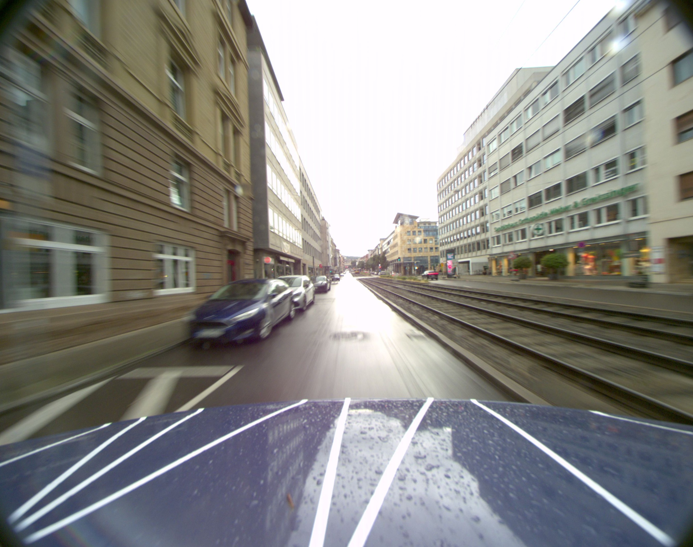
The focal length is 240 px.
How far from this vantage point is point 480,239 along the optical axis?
1976 inches

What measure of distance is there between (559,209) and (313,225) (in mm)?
33464

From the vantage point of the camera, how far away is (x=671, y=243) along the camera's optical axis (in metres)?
14.2

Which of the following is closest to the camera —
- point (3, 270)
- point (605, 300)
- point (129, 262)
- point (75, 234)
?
point (3, 270)

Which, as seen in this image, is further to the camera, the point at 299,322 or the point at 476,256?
the point at 476,256

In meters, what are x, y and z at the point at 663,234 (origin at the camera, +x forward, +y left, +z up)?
(14.22, -18.57, 2.27)

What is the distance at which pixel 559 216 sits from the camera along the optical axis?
75.7ft

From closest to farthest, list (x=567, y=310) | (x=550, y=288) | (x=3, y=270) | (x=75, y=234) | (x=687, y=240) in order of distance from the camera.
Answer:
1. (x=3, y=270)
2. (x=75, y=234)
3. (x=567, y=310)
4. (x=687, y=240)
5. (x=550, y=288)

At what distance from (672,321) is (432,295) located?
984 cm

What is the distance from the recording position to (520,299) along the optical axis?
11.9m

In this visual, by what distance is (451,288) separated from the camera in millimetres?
20698

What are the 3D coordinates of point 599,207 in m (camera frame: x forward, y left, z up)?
(19.37, -20.12, 5.26)

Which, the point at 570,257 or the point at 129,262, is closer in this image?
the point at 129,262

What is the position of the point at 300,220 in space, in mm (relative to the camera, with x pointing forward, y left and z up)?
(30494, 5721, 6595)

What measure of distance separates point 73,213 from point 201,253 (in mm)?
4719

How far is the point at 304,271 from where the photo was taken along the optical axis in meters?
32.7

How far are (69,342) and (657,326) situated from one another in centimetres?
1341

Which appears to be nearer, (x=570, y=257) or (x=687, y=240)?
(x=687, y=240)

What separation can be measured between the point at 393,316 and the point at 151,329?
8099mm

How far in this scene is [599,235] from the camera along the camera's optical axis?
19.4 m

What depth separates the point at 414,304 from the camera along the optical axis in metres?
12.7

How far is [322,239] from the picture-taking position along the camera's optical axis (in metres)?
58.7

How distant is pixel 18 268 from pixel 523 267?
107 feet
